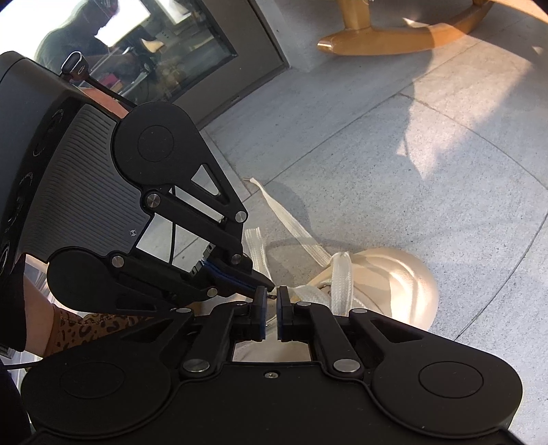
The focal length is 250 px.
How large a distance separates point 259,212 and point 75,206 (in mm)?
258

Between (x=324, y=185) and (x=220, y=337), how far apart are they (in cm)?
27.2

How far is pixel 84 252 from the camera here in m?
0.107

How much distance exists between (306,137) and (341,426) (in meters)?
0.389

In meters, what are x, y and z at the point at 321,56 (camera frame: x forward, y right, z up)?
(0.470, 0.110, 0.389)

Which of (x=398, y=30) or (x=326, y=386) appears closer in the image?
(x=326, y=386)

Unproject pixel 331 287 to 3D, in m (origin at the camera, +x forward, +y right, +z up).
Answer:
(0.165, 0.040, -0.038)

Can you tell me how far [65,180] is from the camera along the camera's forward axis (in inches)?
3.49

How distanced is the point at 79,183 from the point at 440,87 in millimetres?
489

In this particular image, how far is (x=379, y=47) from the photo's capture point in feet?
0.997

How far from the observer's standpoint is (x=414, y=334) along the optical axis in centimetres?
6.9

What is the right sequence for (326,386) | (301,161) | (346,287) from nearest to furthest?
1. (326,386)
2. (346,287)
3. (301,161)

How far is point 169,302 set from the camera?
0.142 metres

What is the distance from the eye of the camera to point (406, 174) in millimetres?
273

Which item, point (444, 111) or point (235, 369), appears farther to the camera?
point (444, 111)

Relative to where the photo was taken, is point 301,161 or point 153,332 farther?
point 301,161

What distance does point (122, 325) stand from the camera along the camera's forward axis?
25.0 cm

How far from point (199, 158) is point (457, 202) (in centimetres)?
26.3

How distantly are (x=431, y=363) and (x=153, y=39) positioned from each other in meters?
0.610

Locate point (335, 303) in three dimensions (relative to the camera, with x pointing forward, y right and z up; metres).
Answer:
(0.159, 0.042, -0.048)

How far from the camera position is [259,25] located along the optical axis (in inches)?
16.91

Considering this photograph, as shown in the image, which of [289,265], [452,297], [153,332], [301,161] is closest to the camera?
[153,332]

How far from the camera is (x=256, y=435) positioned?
3.4 centimetres
